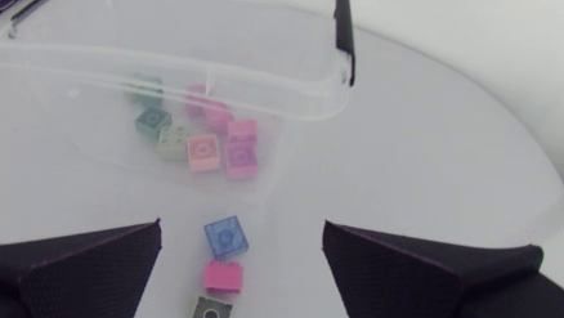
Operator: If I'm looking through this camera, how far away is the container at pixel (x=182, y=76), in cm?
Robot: 14.1
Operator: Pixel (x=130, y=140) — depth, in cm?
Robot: 23.5
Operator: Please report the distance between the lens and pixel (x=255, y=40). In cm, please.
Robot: 30.3
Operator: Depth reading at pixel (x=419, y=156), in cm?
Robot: 36.9
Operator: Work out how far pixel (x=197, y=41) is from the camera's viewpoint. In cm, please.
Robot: 31.1
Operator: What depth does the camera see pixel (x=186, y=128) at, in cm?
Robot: 19.9
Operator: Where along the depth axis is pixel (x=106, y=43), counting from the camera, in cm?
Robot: 29.0
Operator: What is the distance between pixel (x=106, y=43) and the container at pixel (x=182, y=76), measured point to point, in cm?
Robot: 24.0
